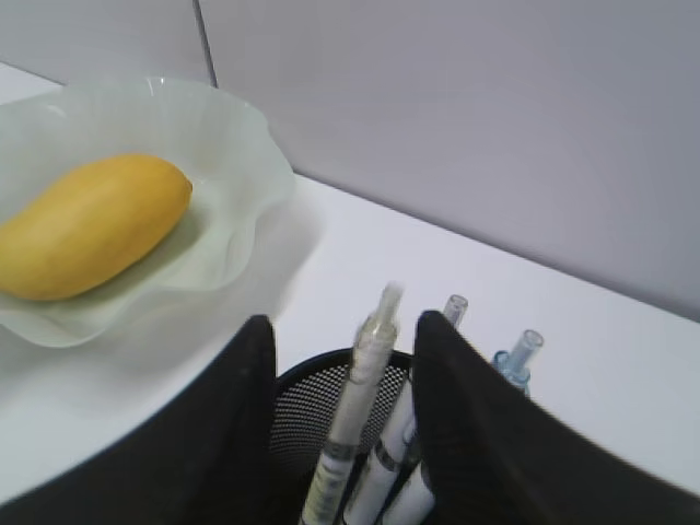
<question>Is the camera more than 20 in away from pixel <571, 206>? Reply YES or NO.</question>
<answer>NO</answer>
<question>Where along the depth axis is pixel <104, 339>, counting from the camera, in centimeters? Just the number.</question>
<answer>29.3</answer>
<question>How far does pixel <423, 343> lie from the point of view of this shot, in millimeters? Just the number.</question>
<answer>107</answer>
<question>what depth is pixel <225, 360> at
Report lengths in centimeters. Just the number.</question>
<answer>9.5</answer>
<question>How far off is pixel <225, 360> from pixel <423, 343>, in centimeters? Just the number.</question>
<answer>3.9</answer>
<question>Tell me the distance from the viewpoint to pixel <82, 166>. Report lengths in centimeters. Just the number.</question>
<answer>30.3</answer>
